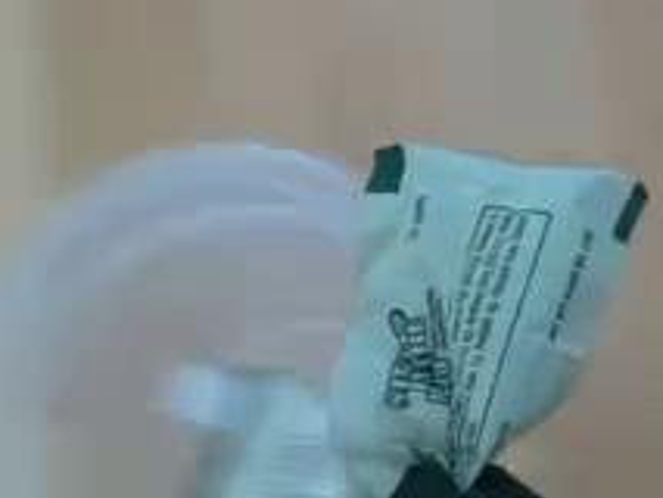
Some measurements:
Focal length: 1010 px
the spot at (456, 319) compared to the spot at (253, 113), nearer: The spot at (456, 319)
the green-and-white sachet at (474, 334)-the spot at (312, 490) closer to camera: The green-and-white sachet at (474, 334)
the spot at (533, 378) observed depth: 10.4 cm
est. distance the green-and-white sachet at (474, 334) to the spot at (555, 104): 12.0 cm
